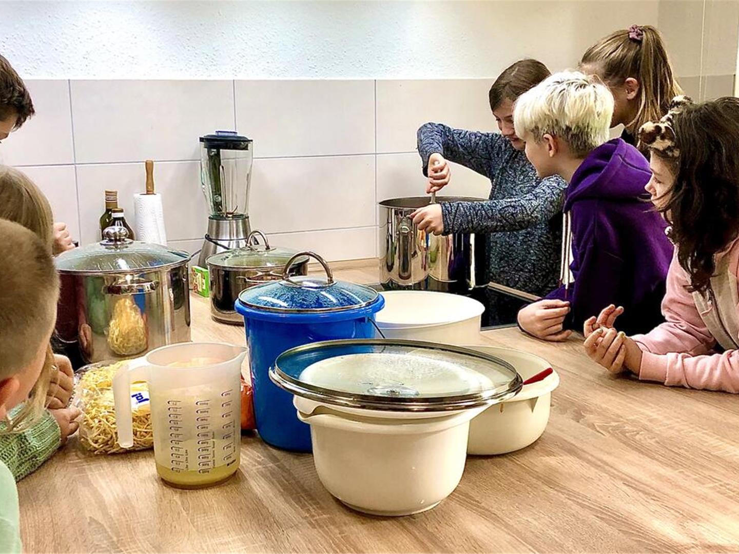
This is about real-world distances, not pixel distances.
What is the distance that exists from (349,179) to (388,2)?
505 millimetres

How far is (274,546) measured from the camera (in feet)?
2.33

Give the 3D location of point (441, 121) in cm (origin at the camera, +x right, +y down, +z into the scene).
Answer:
(21, -45, 229)

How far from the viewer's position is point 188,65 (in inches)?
79.1

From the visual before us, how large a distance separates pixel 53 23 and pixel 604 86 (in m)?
1.28

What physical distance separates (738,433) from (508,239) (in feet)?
3.21

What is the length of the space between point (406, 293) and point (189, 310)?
35 cm

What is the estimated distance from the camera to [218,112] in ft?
6.67

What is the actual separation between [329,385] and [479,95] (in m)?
1.78

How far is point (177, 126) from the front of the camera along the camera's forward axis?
6.56 ft

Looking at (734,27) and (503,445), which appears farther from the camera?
(734,27)

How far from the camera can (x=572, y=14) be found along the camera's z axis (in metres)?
2.46

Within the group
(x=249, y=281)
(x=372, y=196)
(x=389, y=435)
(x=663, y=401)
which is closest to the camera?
(x=389, y=435)

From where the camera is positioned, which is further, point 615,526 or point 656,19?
point 656,19

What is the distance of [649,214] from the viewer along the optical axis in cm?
142

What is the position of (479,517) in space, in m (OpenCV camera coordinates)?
(0.11, 0.23, 0.76)

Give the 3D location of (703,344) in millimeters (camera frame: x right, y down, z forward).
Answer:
(520, 105, 1253)

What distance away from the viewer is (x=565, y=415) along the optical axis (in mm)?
1026

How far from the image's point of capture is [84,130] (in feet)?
6.25

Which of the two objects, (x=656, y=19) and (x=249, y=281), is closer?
(x=249, y=281)

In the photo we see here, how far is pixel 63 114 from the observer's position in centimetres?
188

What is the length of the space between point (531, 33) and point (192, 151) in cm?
110

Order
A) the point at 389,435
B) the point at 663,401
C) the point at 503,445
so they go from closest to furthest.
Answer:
the point at 389,435 → the point at 503,445 → the point at 663,401
